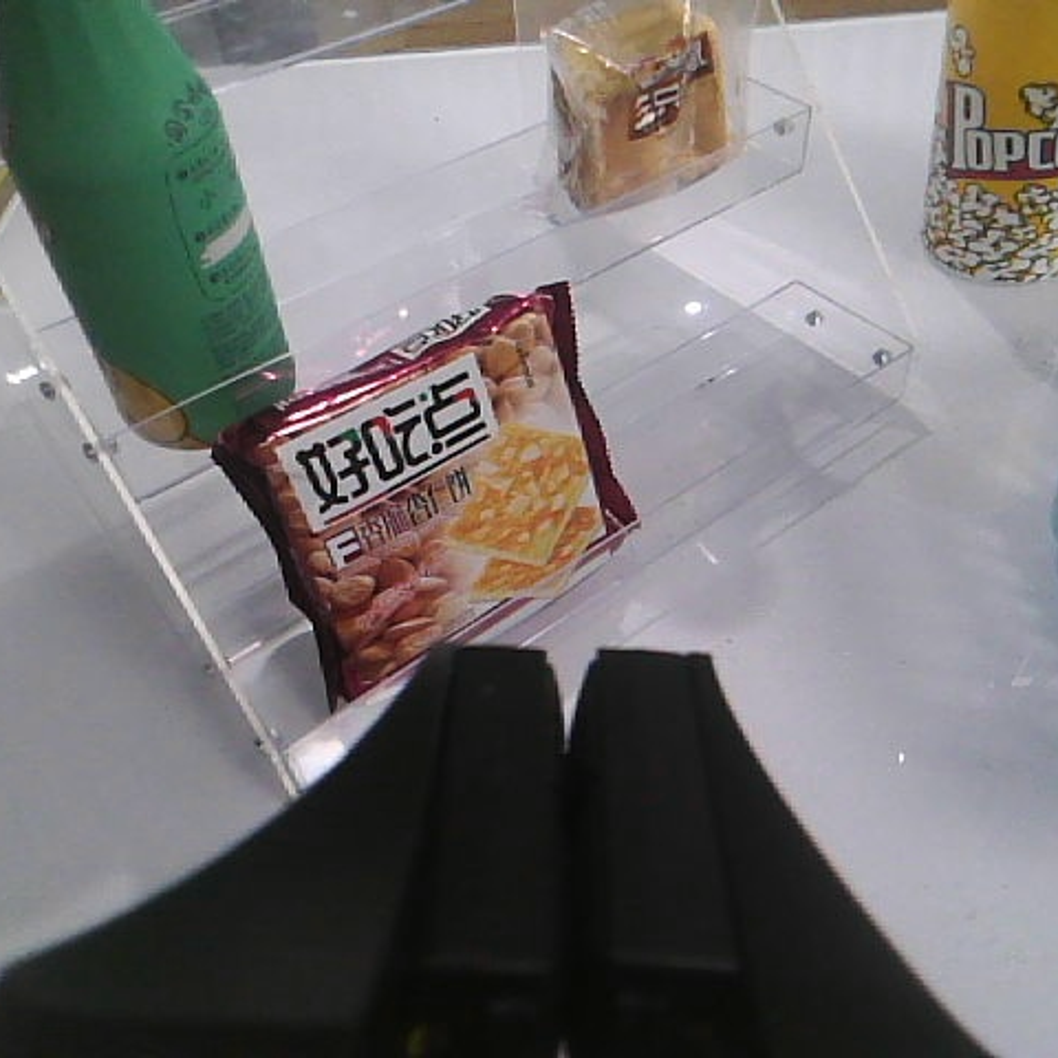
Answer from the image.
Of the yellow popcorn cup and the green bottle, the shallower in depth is the green bottle.
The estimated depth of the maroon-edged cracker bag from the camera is 40.0 centimeters.
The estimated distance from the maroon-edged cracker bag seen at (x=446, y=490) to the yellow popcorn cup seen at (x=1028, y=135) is 35.1 centimeters.
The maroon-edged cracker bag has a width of 13.6 centimeters.
